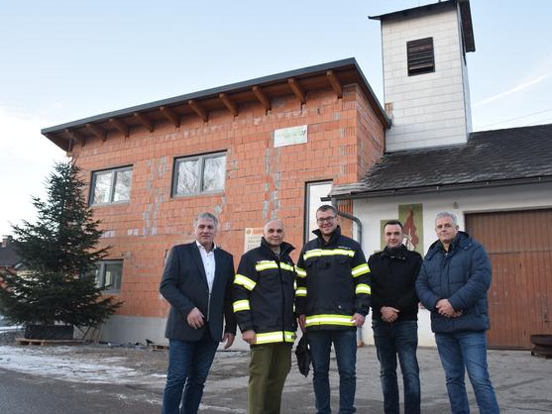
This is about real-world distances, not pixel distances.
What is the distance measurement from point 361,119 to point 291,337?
848 centimetres

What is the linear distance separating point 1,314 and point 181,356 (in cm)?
1006

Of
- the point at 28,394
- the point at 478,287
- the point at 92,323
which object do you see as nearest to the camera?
the point at 478,287

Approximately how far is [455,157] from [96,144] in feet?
36.5

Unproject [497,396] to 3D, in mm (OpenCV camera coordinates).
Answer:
(2450, 2095, 5136)

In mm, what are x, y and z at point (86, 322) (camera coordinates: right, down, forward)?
(-4980, 3037, 12284)

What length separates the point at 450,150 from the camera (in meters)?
12.5

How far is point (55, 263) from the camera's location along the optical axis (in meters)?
12.3

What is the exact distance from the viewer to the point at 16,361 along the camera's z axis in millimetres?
8331

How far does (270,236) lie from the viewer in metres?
4.06

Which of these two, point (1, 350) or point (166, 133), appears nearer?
point (1, 350)

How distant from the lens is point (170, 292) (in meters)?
3.85

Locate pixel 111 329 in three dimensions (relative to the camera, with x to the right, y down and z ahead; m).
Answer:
(-4.71, 3.51, 13.38)

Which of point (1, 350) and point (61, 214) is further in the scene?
point (61, 214)

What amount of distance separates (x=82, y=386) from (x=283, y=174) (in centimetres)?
708

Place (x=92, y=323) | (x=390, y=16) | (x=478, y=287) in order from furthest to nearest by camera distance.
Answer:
(x=390, y=16)
(x=92, y=323)
(x=478, y=287)

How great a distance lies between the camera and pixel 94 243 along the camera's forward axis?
1286 centimetres

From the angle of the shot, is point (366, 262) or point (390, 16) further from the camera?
point (390, 16)

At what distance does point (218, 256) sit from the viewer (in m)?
4.14

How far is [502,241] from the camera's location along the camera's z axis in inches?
381

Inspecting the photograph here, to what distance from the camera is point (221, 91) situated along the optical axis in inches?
487

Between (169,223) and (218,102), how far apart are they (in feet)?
11.9

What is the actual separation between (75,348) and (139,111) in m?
6.76
